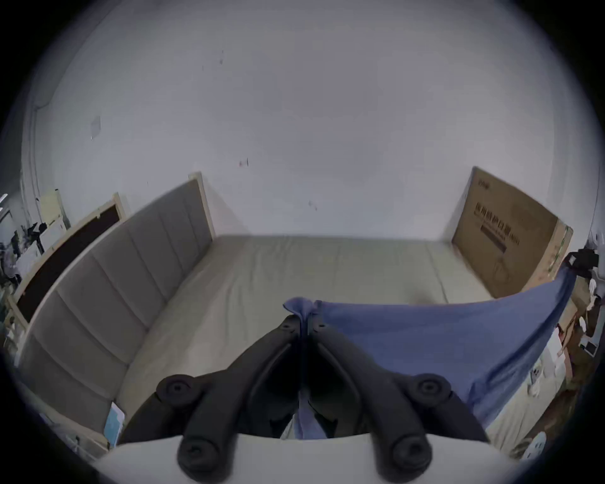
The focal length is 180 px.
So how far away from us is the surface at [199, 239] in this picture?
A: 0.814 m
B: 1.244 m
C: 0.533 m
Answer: A
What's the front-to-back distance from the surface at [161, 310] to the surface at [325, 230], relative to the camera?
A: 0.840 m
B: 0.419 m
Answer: B
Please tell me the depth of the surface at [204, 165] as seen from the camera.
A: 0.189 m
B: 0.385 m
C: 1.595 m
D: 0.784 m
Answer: D
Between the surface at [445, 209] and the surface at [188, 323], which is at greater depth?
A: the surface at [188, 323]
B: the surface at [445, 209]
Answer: B
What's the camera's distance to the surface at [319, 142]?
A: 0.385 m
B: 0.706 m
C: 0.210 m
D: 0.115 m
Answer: B
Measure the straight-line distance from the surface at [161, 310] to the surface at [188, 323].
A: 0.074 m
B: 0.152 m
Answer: B
